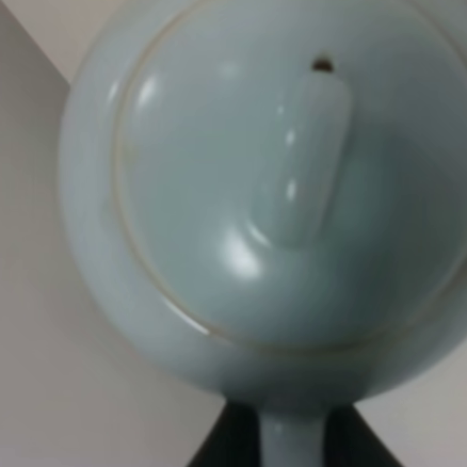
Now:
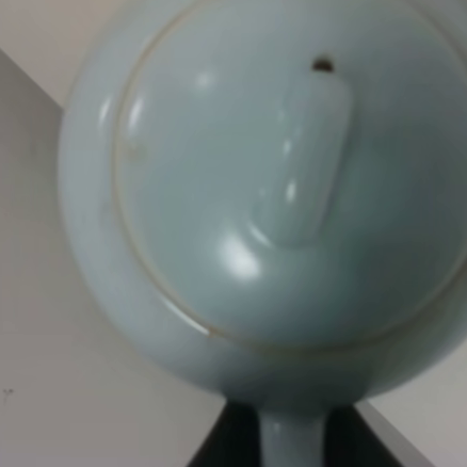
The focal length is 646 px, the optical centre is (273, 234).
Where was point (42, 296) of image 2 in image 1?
out of view
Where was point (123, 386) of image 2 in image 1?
[53, 332]
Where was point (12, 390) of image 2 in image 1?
out of view
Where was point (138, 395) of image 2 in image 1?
[67, 343]
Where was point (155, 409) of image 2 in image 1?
[84, 360]
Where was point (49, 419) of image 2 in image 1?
out of view
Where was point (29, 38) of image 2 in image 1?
out of view
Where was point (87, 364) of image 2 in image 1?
[18, 305]
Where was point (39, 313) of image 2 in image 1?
out of view
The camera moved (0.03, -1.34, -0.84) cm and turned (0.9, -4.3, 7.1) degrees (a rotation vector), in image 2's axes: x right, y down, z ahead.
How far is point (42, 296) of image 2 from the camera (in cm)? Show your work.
Match in image 1: out of view, so can't triangulate
Depth by eye ≈ 34.7 cm
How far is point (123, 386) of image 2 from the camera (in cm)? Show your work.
Match in image 1: (53, 332)
Lens distortion: small
With the camera's turn undone = (53, 332) rotated by (-0.9, 4.3, -7.1) degrees = (119, 363)
Disparity in y = 363 − 386 = -23 px
Pixels from centre = 363 − 234 = 129 px
Depth = (focal length × move down − pixels from centre × move ahead) / disparity = (646 × (-1.34) − 129 × (-0.84)) / (-23) = (-865.64 − (-108.36)) / (-23) = -757.28 / (-23) = 32.9 cm
